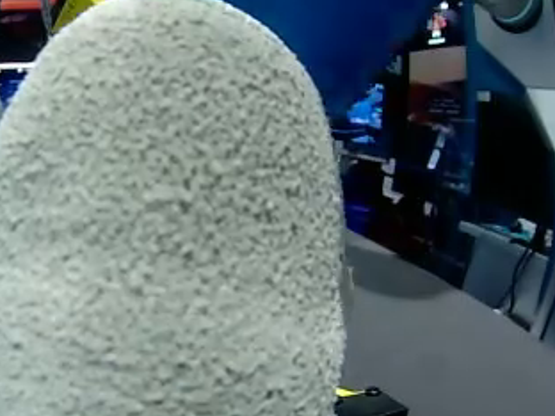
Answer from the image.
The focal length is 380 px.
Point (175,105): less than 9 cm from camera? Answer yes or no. Yes
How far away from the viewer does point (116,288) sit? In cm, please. 4.5 cm
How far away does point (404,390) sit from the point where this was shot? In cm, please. 18.3 cm
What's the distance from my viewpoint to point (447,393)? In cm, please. 18.4 cm
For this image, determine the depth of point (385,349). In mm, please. 225 mm
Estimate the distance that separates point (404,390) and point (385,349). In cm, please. 4.3 cm
